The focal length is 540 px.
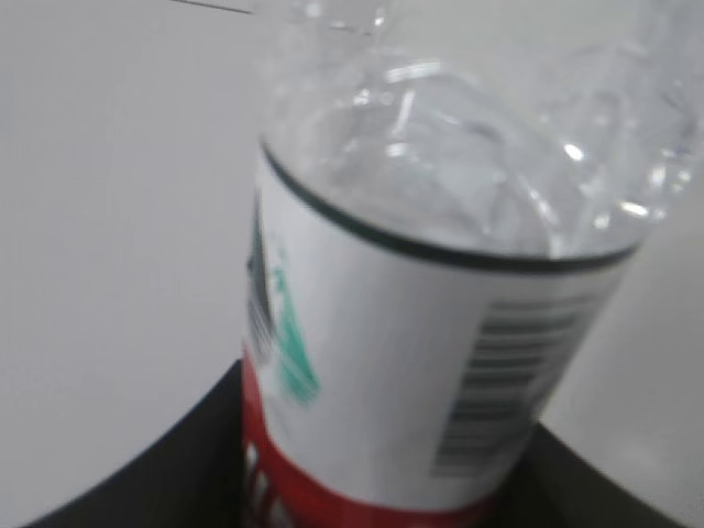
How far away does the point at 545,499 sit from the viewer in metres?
0.072

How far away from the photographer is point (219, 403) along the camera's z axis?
96 millimetres

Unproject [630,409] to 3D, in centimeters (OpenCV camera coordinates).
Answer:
(11.4, 6.7, 22.6)

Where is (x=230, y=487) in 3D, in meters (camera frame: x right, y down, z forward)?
(-0.021, 0.041, 0.093)

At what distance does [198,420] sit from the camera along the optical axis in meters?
0.090

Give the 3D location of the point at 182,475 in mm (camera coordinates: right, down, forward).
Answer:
(-24, 31, 75)

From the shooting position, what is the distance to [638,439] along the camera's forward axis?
0.222m

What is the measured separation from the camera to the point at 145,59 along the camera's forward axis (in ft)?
0.974

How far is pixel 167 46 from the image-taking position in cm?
30.0

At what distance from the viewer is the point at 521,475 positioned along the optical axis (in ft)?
0.262

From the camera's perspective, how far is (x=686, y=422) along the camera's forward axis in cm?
20.5

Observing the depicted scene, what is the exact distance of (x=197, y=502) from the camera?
7.4 centimetres
